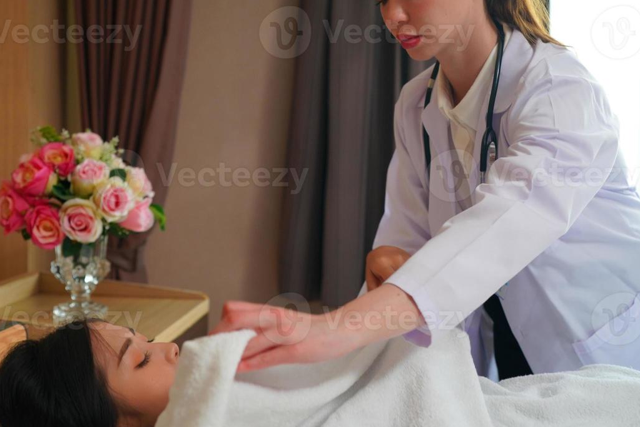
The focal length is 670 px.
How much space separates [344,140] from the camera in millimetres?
2833

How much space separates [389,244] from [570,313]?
0.50 m

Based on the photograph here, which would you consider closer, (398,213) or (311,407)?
(311,407)

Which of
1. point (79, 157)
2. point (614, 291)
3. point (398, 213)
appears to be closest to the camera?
point (614, 291)

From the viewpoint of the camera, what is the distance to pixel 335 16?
2.82m

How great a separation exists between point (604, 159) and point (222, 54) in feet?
6.79

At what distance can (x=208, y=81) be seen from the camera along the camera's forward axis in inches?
120

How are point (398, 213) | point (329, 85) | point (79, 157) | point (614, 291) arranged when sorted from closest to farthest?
point (614, 291) → point (398, 213) → point (79, 157) → point (329, 85)

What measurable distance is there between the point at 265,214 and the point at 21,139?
1.07m

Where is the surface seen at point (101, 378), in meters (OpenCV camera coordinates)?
(-0.36, 0.27, 1.13)

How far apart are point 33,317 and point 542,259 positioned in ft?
5.03

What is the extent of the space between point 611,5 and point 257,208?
5.93ft

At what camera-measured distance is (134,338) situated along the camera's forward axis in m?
1.25

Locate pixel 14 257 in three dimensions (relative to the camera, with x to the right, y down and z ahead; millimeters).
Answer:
(-1151, 165, 2565)

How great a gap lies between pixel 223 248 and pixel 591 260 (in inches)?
77.9

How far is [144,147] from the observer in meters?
2.85

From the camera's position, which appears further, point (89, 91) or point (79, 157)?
point (89, 91)

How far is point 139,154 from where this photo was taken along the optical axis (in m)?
2.89

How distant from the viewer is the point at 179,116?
10.0 ft

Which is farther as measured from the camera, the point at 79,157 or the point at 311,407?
the point at 79,157

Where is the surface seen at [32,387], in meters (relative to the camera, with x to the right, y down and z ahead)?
(-0.47, 0.28, 1.12)

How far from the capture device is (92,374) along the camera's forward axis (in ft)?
3.71

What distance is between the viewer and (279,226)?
10.1 ft
